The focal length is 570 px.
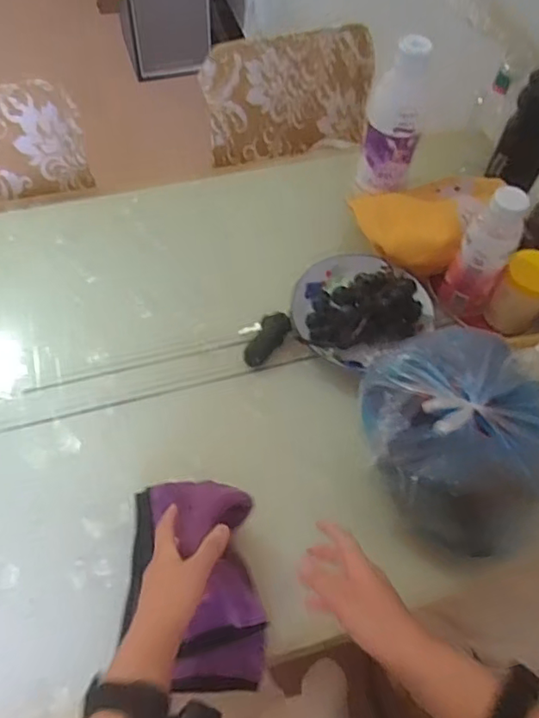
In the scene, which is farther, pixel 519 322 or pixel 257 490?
pixel 519 322

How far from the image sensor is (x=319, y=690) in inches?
30.86

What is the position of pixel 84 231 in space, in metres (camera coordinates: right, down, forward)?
(-0.282, -0.195, 0.876)

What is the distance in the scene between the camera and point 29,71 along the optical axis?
2238 mm

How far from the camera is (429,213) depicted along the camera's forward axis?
0.785 m

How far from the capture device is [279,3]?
2.143m

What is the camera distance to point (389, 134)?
31.22 inches

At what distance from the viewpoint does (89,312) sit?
2.634 ft

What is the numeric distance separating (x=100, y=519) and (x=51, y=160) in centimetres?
65.5

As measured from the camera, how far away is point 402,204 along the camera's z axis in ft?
2.631

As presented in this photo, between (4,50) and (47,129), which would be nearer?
(47,129)

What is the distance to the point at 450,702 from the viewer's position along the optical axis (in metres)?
0.400

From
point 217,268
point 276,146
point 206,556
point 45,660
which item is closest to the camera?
point 206,556

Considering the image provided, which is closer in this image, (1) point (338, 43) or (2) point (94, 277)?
(2) point (94, 277)

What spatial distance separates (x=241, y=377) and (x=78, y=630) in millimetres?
342

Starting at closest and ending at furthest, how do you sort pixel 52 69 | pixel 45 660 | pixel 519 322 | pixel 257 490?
pixel 45 660 → pixel 257 490 → pixel 519 322 → pixel 52 69

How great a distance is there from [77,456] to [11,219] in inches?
16.40

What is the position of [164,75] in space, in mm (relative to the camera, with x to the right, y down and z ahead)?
(-440, -1185, 2398)

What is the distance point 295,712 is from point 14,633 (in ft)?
1.171

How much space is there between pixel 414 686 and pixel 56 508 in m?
0.429

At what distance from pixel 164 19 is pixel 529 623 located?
2.431 m

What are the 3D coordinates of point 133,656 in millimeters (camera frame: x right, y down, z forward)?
(-99, 218, 421)

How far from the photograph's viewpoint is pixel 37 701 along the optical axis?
0.554 metres
